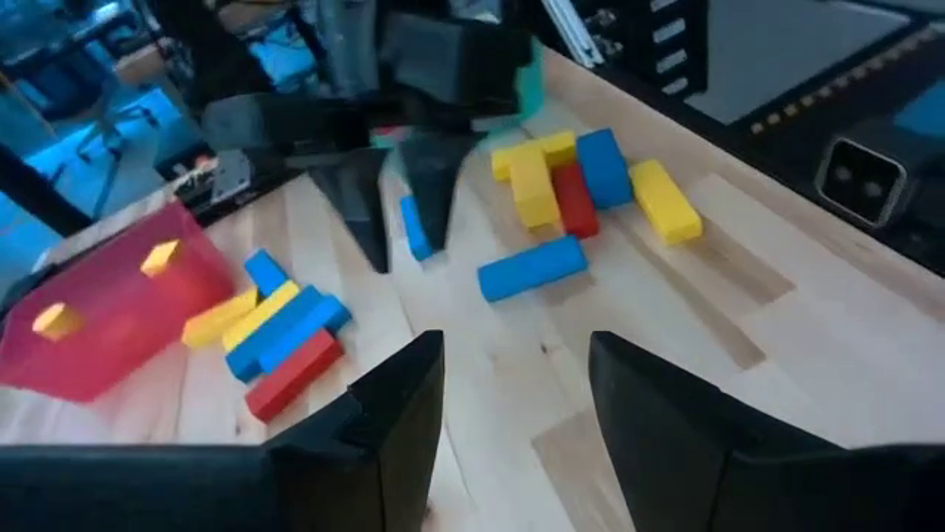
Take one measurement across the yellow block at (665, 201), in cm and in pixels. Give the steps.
Physical span ~ 2.9 cm
Edges: (646, 215), (680, 191)
Span in pixels = sqrt((680 - 646)**2 + (215 - 191)**2) = 42 px
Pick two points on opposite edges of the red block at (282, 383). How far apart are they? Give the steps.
Physical span ~ 7.4 cm
Edges: (252, 412), (332, 338)
Span in pixels = sqrt((332 - 252)**2 + (412 - 338)**2) = 109 px
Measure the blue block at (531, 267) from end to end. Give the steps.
Physical span ~ 7.5 cm
Edges: (481, 285), (583, 250)
Span in pixels = sqrt((583 - 481)**2 + (285 - 250)**2) = 108 px
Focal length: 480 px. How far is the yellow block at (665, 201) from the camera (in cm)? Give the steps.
Depth = focal length * physical span / span in pixels = 480 * 2.9 / 42 = 33.1 cm
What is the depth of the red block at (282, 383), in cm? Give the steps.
Depth = focal length * physical span / span in pixels = 480 * 7.4 / 109 = 32.6 cm
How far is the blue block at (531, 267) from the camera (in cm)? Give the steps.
Depth = focal length * physical span / span in pixels = 480 * 7.5 / 108 = 33.3 cm
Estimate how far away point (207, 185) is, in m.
0.62
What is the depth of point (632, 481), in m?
0.08
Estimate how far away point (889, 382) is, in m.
0.23
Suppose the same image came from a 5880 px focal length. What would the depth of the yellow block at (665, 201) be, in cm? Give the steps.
Depth = focal length * physical span / span in pixels = 5880 * 2.9 / 42 = 406.0 cm
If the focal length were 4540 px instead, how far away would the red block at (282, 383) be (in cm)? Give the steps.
Depth = focal length * physical span / span in pixels = 4540 * 7.4 / 109 = 308.2 cm
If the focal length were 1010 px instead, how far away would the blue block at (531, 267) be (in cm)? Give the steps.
Depth = focal length * physical span / span in pixels = 1010 * 7.5 / 108 = 70.1 cm
